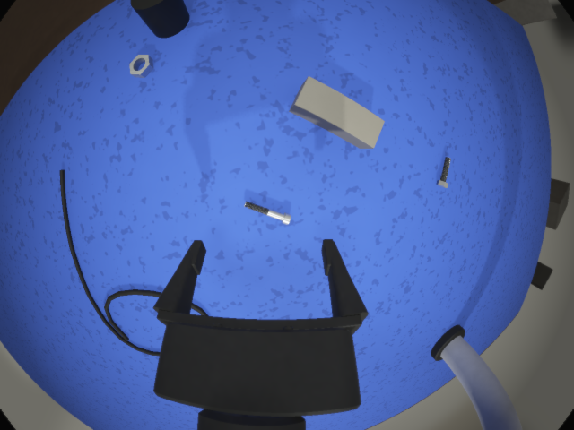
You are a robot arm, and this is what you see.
Question: Depth to the cylinder located at <162, 16>, please.
A. 93 mm B. 179 mm C. 48 mm
Answer: A

Question: How far off is the nut located at <138, 63> from whoever took this picture?
A. 85 mm B. 59 mm C. 122 mm
Answer: C

Question: camera to the block located at <337, 114> distance pls
A. 144 mm B. 351 mm C. 225 mm
Answer: A

Question: ok so the spot at <456, 193> and the bolt located at <269, 212>, which one is further away from the camera in this shot
A. the bolt located at <269, 212> B. the spot at <456, 193>
Answer: B

Question: For the log: distance between the spot at <182, 82> and the spot at <301, 131>?
A. 110 mm B. 181 mm
Answer: A

